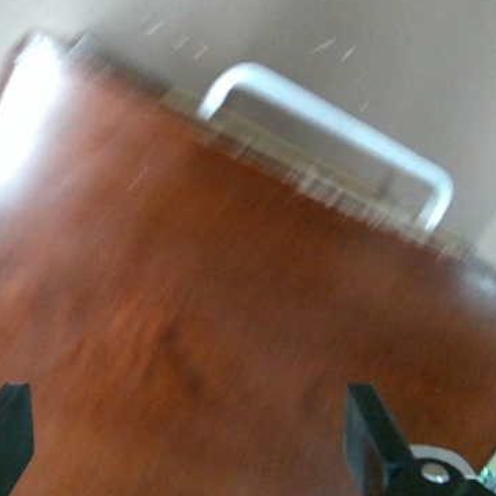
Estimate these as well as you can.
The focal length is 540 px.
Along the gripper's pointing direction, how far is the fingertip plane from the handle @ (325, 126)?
~312 millimetres.
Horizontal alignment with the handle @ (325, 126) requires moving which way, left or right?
Right.
